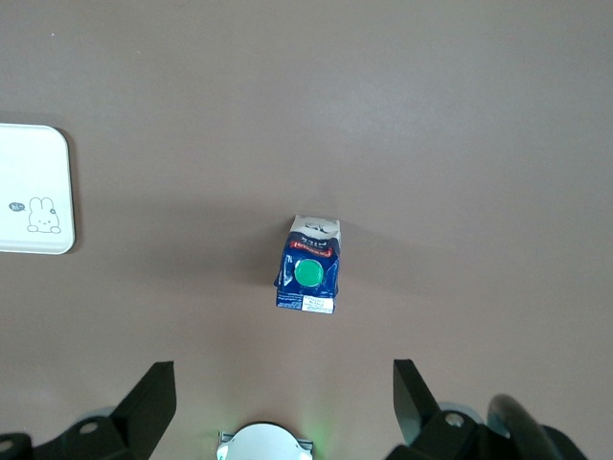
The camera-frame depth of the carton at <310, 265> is 445 millimeters.
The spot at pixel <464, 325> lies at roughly 667 millimeters from the camera.
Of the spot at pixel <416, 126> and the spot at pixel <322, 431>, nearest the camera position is the spot at pixel <416, 126>.
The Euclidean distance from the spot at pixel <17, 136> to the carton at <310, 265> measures 558 millimeters.
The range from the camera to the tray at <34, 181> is 633 millimeters.
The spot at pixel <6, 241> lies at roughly 656 millimeters from the camera.
